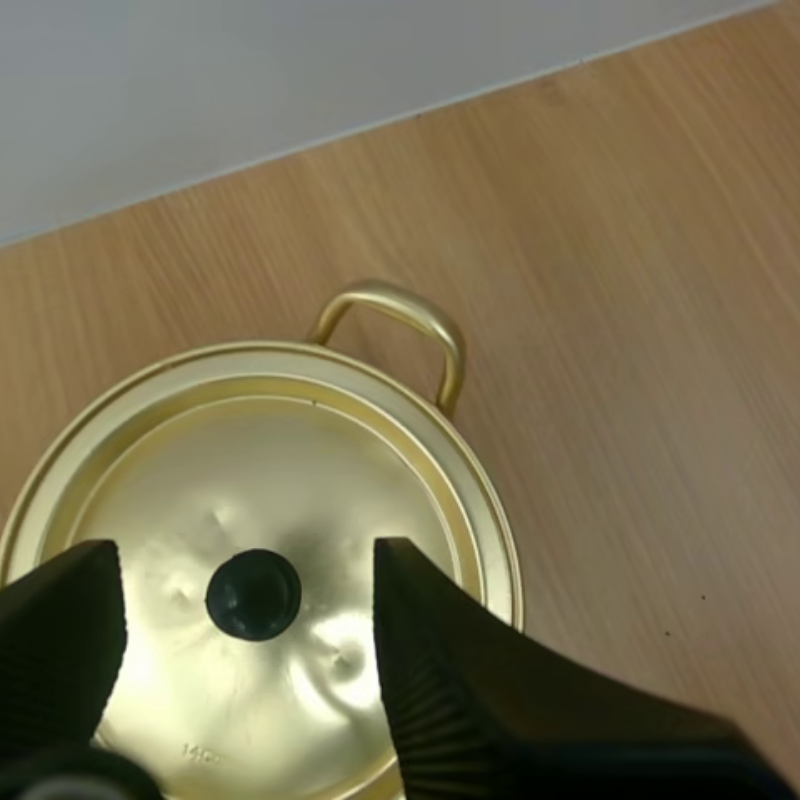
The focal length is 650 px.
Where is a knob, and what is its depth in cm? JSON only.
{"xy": [252, 594], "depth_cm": 18.4}
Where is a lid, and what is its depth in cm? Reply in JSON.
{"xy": [274, 475], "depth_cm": 21.3}
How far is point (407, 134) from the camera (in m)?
0.33
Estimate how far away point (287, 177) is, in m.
0.32
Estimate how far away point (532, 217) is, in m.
0.31
